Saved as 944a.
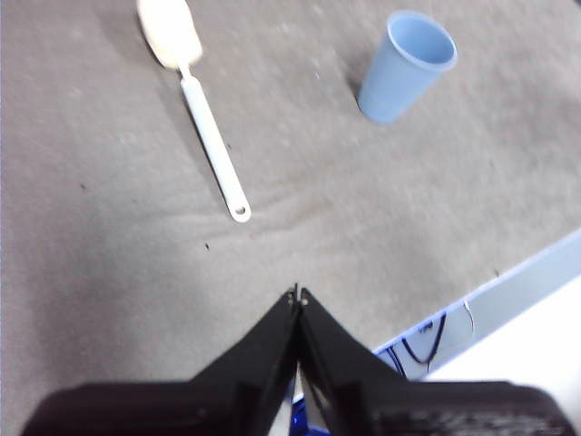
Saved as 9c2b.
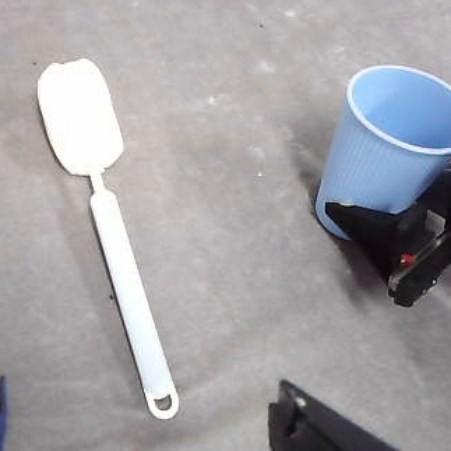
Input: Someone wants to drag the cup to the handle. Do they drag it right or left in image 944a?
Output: left
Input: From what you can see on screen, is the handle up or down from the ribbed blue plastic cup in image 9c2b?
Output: down
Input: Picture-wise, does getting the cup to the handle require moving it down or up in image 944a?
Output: down
